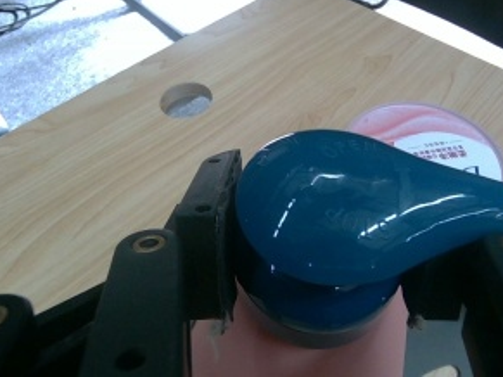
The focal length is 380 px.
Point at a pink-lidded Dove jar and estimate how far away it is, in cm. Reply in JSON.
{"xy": [426, 130], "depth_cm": 23.1}
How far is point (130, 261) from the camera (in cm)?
6.7
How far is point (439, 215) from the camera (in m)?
0.074
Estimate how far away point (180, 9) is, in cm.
156.5
